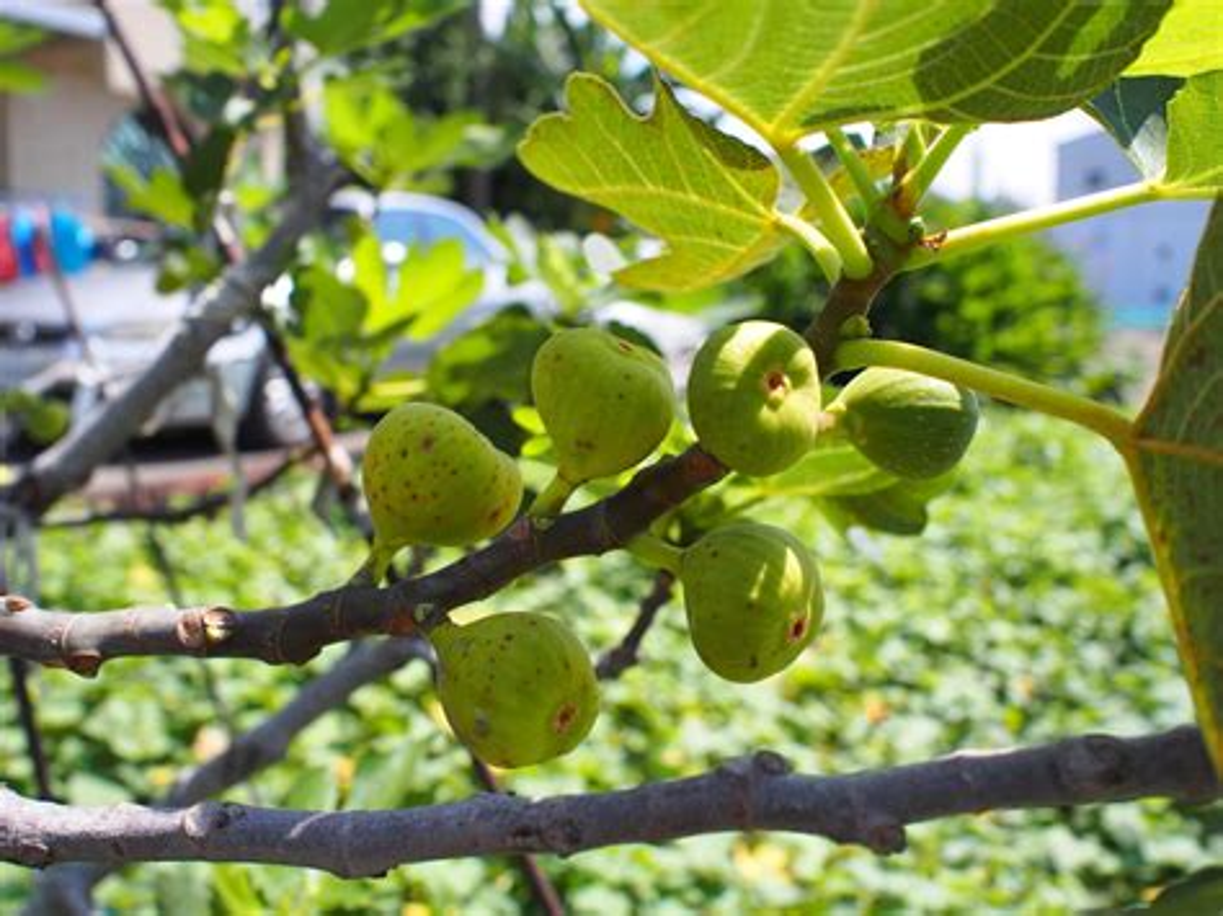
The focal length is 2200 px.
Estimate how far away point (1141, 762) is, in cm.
54.1
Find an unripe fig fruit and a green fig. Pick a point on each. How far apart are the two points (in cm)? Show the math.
Unripe fig fruit: pixel (517, 687), depth ≈ 57.6 cm
Green fig: pixel (599, 401), depth ≈ 58.6 cm
Difference across the image ≈ 7.8 cm
Depth difference = 58.6 − 57.6 = 1.0 cm
Total distance = √(difference across the image² + depth difference²) = √(7.8² + 1.0²) = 7.9 cm
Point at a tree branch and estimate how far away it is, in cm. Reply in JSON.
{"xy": [176, 354], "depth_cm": 103.0}
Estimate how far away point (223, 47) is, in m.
1.065
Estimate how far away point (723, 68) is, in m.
0.536
